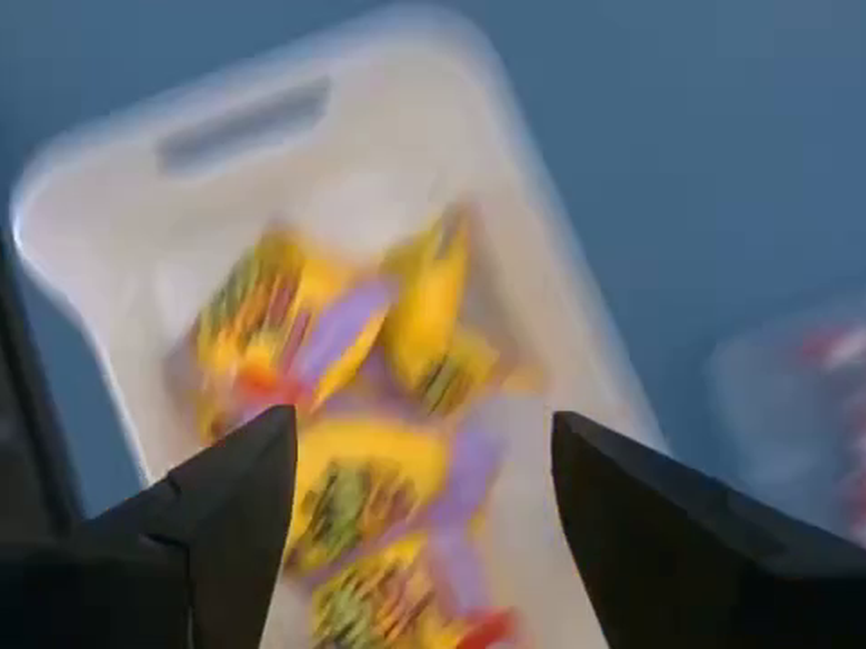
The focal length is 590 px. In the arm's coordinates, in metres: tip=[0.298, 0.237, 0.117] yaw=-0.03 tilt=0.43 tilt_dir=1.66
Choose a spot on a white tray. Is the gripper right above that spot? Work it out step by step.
White tray: pixel (143, 213)
Going straight down, the gripper lands at: (420, 397)
Gap right in the image: about -0.095 m
Gap up in the image: about 0.062 m
Image right, in the arm's axes = (cos(yaw), sin(yaw)) = (cos(-0.03), sin(-0.03)) = (1.000, -0.030)
Image up, in the arm's axes = (-sin(yaw), cos(yaw)) = (0.030, 1.000)
Move = gap right * image right + gap up * image up = -0.095 * (1.000, -0.030) + 0.062 * (0.030, 1.000) = (-0.093, 0.065) m
New position = tip + move = (0.298, 0.237) + (-0.093, 0.065) = (0.205, 0.302) m
Distance to move = sqrt((-0.093)^2 + 0.065^2) = 0.113 m
Lined up (within 0.02 m)? 0.113 >= 0.02, so no
